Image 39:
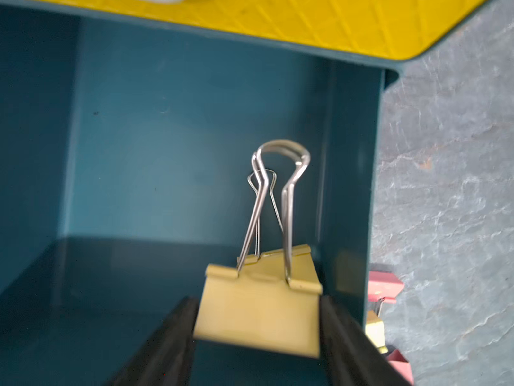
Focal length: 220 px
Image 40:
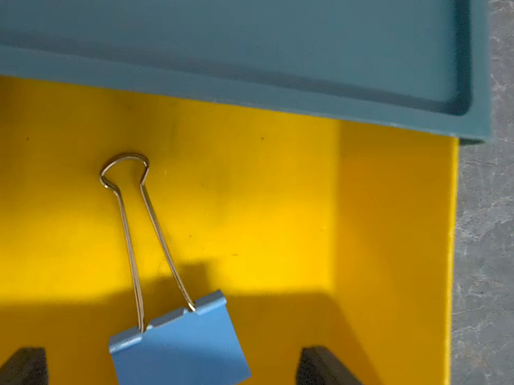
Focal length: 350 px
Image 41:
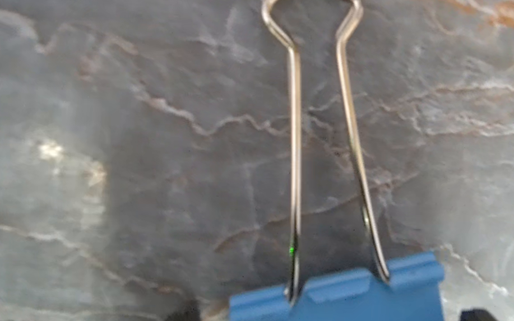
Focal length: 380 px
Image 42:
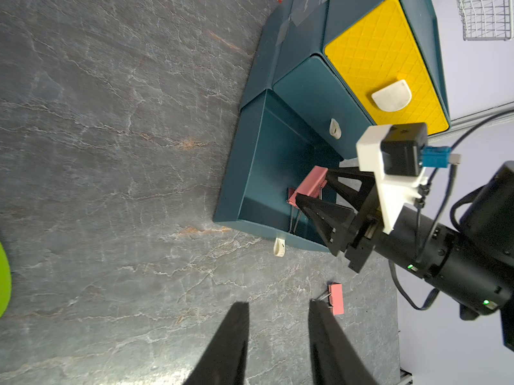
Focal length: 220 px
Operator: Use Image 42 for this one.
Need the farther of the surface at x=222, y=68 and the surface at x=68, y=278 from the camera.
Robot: The surface at x=222, y=68.
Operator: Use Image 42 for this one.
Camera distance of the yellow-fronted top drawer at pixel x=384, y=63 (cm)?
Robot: 20.5 centimeters.
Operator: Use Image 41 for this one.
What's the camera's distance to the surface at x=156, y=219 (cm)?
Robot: 9.6 centimeters.
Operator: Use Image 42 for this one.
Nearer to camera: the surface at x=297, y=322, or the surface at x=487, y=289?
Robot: The surface at x=487, y=289.
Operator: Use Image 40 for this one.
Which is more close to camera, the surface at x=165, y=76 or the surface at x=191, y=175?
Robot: The surface at x=165, y=76.
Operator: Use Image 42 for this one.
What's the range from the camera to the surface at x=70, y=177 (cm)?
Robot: 20.6 centimeters.
